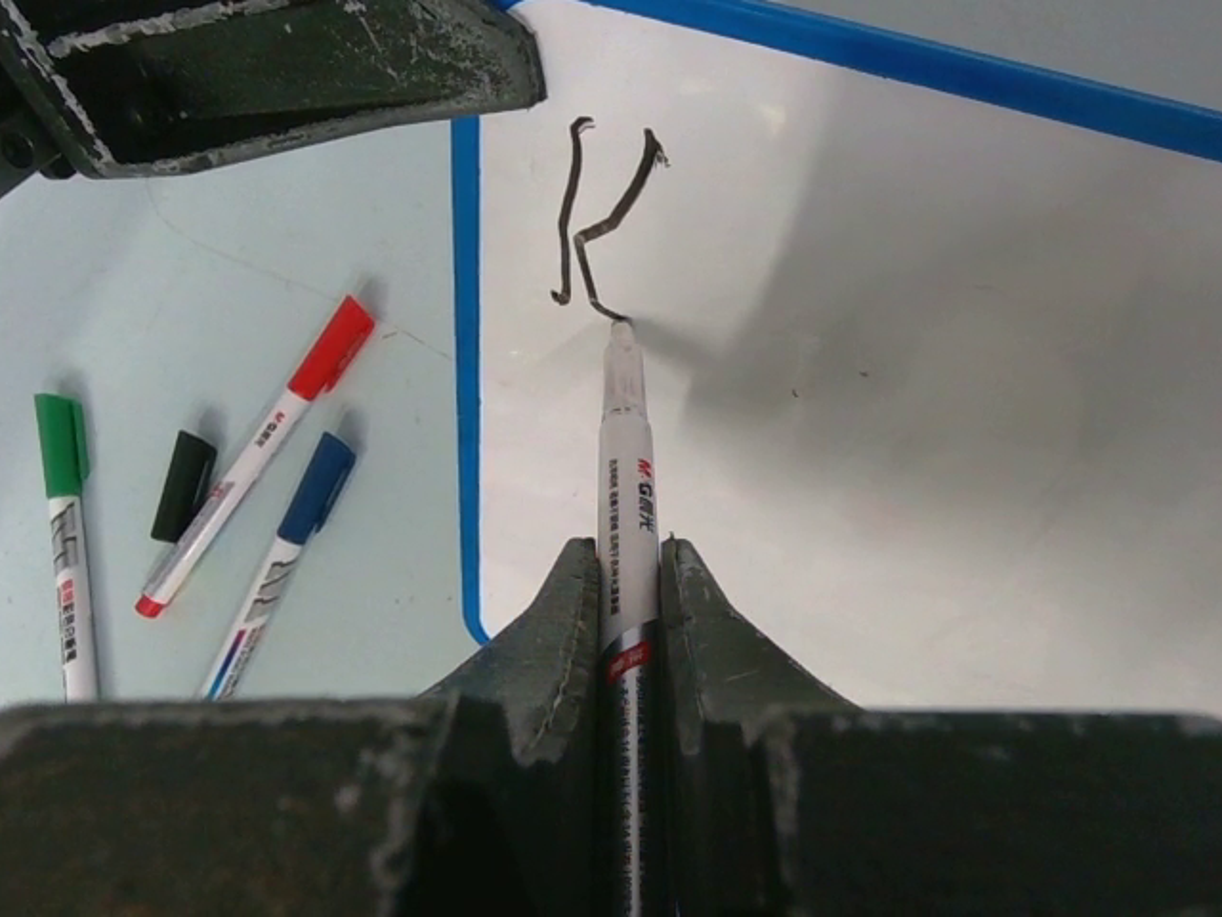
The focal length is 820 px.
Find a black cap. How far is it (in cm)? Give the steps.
Location: (189, 469)
Edge pixels: (170, 541), (199, 438)
Size in pixels = sqrt((199 - 170)^2 + (541 - 438)^2) = 107 px
Real size: about 4.0 cm
Depth = focal length * real size / size in pixels = 820 * 4.0 / 107 = 30.7 cm
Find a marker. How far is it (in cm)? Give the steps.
Location: (342, 339)
Edge pixels: (147, 616), (363, 308)
Size in pixels = sqrt((363 - 147)^2 + (616 - 308)^2) = 376 px
Real size: about 14.1 cm
Depth = focal length * real size / size in pixels = 820 * 14.1 / 376 = 30.8 cm
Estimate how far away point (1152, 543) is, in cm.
17.3
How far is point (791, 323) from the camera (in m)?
0.163
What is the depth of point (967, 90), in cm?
12.4
